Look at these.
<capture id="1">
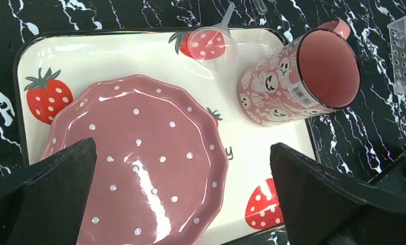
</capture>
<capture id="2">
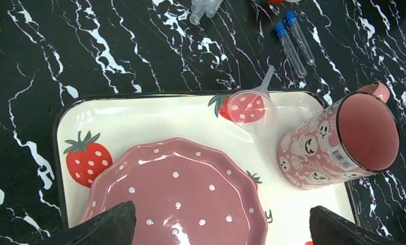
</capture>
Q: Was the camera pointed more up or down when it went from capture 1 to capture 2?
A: up
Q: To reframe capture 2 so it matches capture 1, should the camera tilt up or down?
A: down
